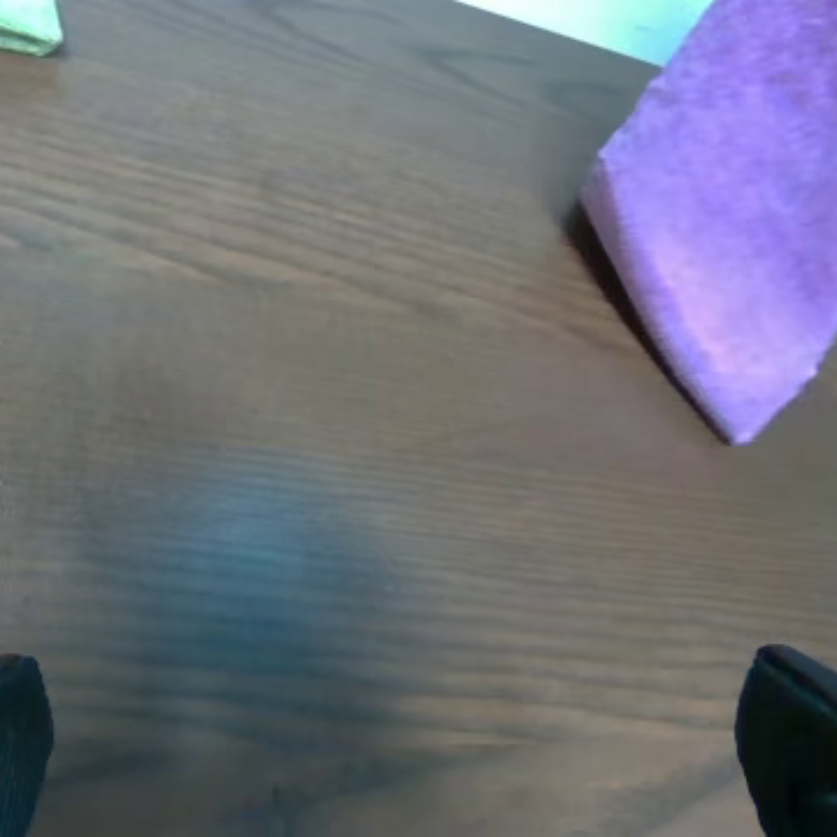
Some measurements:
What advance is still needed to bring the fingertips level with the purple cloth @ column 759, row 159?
about 286 mm

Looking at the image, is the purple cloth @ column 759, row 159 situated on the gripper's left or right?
right

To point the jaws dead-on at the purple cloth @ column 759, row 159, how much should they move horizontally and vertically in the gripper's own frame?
right: 171 mm, up: 29 mm

